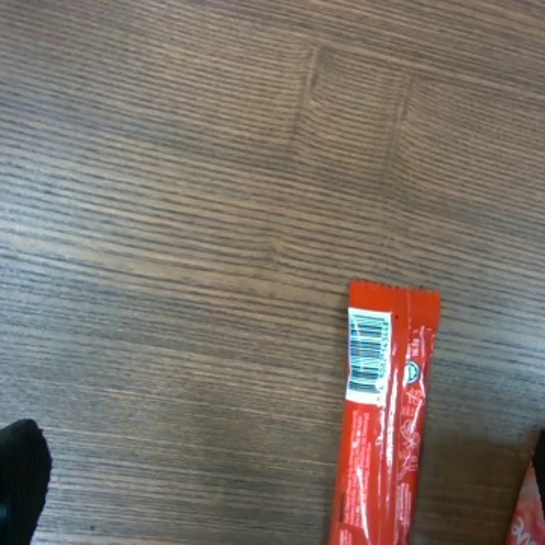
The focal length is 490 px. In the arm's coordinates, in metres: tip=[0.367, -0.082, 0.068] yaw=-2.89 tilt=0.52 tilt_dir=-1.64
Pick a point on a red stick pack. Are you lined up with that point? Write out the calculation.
Red stick pack: at (392, 312)
Where the gripper would land: (254, 377)
Error right in the picture: about 0.049 m
Error up in the picture: about 0.022 m
Picture right, in the arm's axes = (cos(yaw), sin(yaw)) = (cos(-2.89), sin(-2.89)) = (-0.969, -0.249)
Picture up, in the arm's axes = (-sin(yaw), cos(yaw)) = (0.249, -0.969)
Move = error right * picture right + error up * picture up = 0.049 * (-0.969, -0.249) + 0.022 * (0.249, -0.969) = (-0.042, -0.034) m
Goal = tip + move = (0.367, -0.082) + (-0.042, -0.034) = (0.325, -0.116) m
Length of the move = sqrt((-0.042)^2 + (-0.034)^2) = 0.054 m
Lined up (within 0.02 m)? 0.054 >= 0.02, so no
